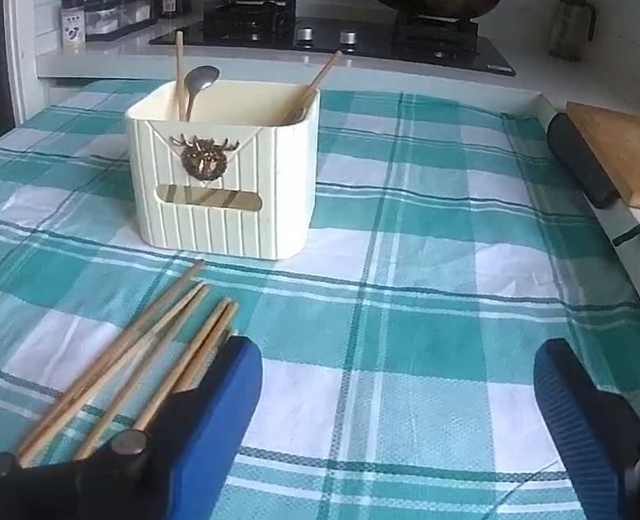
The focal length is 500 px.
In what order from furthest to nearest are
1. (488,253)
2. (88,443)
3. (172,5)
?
(172,5) > (488,253) > (88,443)

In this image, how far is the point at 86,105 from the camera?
0.772 m

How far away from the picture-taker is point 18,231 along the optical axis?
1.490 ft

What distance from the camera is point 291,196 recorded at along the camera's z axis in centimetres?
40.7

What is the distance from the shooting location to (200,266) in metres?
0.420

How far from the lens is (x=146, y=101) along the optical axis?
422 mm

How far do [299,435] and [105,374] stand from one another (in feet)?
0.455

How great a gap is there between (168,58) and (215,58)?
0.313ft

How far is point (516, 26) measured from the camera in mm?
1168

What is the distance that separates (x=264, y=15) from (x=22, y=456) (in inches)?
39.92

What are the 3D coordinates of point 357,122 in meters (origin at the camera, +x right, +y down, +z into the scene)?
(0.053, -0.206, 0.724)

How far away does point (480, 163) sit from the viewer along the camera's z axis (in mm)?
618

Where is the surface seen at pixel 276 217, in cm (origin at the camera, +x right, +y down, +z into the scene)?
(-3.6, -3.5, 41.2)

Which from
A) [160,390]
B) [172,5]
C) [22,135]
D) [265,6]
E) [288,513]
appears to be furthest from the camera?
[172,5]

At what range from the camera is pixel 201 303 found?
38.5 centimetres

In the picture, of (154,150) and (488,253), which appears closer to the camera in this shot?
(154,150)

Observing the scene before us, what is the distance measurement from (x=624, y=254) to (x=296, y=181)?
314 mm

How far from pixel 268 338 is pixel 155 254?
14.7 cm

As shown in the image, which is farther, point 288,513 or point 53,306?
point 53,306

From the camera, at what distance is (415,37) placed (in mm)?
946

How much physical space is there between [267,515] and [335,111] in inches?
25.00

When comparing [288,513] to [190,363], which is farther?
[190,363]

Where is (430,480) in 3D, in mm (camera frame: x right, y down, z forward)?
(59, 130, 262)
